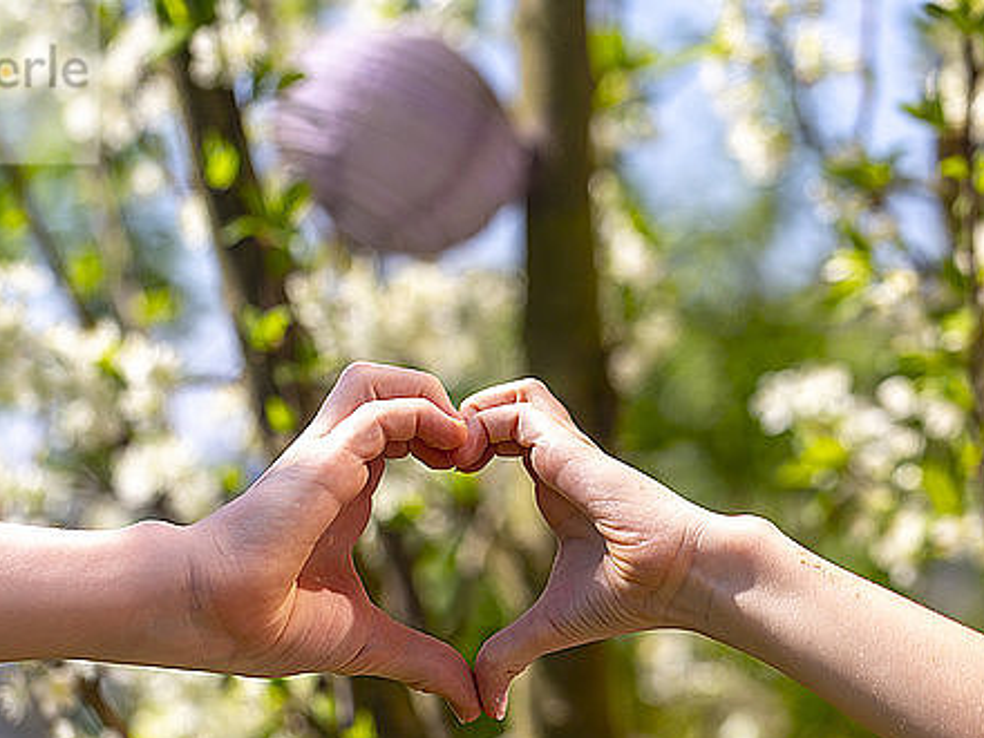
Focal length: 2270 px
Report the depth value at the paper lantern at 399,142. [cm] 262 cm.
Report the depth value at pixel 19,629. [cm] 162 cm.
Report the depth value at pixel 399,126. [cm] 261 cm.
